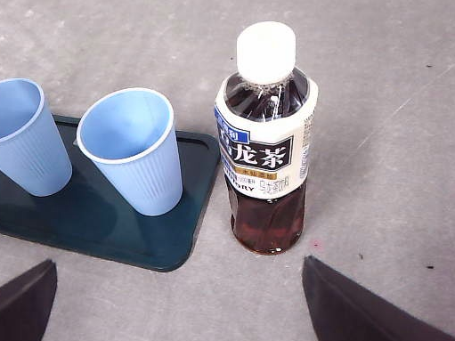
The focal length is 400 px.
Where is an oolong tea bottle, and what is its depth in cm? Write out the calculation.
Pixel: (267, 141)
Opposite edges: (217, 132), (308, 142)
Size in pixels = √((308 - 217)² + (142 - 132)²) = 92 px
Actual size ≈ 5.6 cm
Depth = focal length × actual size / size in pixels = 400 × 5.6 / 92 = 24.3 cm
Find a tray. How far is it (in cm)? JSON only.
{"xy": [78, 225], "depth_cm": 41.0}
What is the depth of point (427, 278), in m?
0.325
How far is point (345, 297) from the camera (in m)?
0.094
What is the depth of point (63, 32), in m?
0.614
